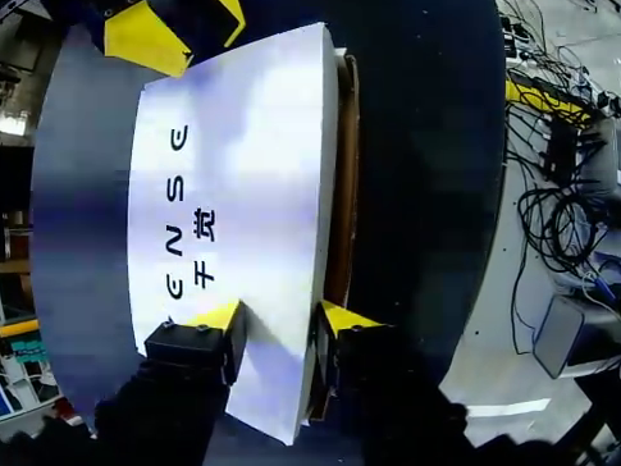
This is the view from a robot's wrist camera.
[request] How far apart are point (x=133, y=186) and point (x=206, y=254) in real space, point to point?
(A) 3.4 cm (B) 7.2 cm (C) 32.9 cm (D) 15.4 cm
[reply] B
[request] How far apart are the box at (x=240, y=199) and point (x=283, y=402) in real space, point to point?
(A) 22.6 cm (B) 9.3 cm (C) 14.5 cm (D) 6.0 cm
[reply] B
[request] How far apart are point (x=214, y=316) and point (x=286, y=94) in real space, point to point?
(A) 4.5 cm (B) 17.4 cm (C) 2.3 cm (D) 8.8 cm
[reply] D
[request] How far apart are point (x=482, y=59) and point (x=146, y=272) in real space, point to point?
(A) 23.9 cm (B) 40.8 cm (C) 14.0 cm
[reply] A
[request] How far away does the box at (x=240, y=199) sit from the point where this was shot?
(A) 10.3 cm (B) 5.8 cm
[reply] A
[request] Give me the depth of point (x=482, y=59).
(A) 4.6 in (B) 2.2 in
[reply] A
